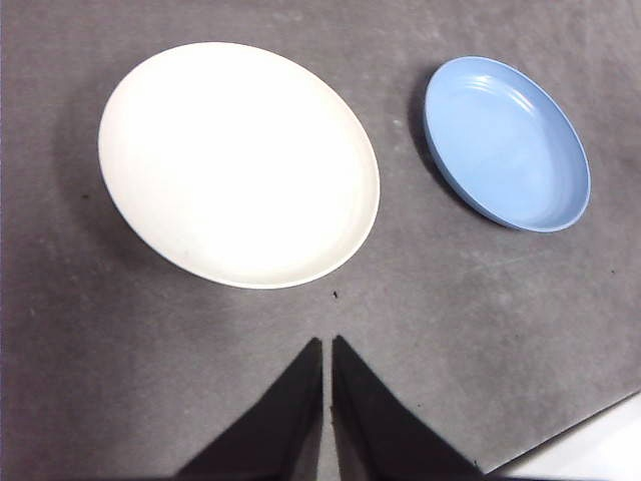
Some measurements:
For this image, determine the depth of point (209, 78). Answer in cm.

~35.4 centimetres.

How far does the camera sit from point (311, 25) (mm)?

~441 millimetres.

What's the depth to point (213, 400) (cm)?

~27.9 centimetres.

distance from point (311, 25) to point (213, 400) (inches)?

~13.8 inches.

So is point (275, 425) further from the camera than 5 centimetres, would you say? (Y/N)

Y.

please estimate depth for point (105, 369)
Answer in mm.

~263 millimetres.

